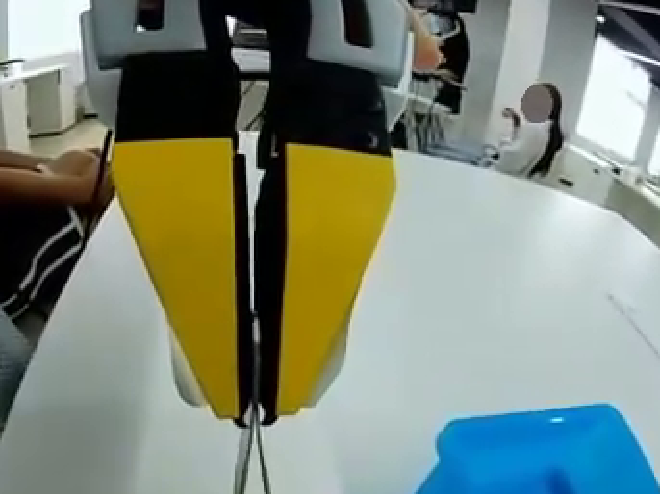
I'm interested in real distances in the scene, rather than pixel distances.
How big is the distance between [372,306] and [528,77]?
174.36 inches

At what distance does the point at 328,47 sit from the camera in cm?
8.0

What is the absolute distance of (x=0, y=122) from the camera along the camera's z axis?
2.323 metres

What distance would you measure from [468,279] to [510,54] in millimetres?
4590

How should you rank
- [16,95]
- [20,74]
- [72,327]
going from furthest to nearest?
[20,74], [16,95], [72,327]

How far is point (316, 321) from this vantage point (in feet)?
0.225

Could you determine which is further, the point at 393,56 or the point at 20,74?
the point at 20,74

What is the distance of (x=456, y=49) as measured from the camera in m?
2.467

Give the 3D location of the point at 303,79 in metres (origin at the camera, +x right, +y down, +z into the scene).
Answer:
(-0.004, -0.033, 0.076)

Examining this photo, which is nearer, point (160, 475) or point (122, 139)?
point (122, 139)

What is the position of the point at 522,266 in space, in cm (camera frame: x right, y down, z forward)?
(21.7, 1.2, 42.3)

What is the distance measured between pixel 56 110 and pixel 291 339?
172.74 inches

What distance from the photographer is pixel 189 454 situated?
157 millimetres

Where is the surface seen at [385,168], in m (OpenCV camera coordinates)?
(0.011, -0.015, 0.075)

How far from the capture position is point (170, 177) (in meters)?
0.064

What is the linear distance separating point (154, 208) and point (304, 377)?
0.038m

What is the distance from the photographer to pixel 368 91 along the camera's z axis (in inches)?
3.13

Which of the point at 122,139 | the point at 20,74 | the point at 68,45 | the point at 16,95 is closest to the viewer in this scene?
the point at 122,139

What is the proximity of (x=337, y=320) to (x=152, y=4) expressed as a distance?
7.8cm

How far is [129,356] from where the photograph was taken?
0.658 ft

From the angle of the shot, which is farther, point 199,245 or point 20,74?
point 20,74

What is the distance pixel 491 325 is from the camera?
0.303 meters

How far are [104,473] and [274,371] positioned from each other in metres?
0.133
